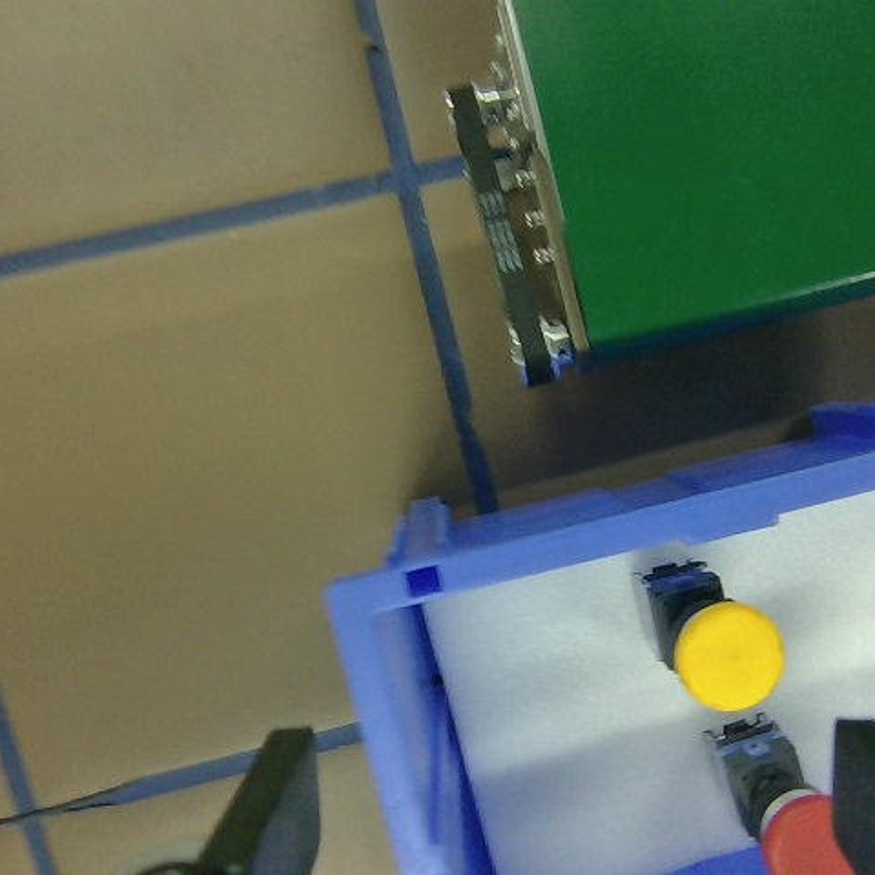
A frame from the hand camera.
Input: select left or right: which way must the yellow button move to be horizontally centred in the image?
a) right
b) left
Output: b
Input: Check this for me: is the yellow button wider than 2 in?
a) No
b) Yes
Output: a
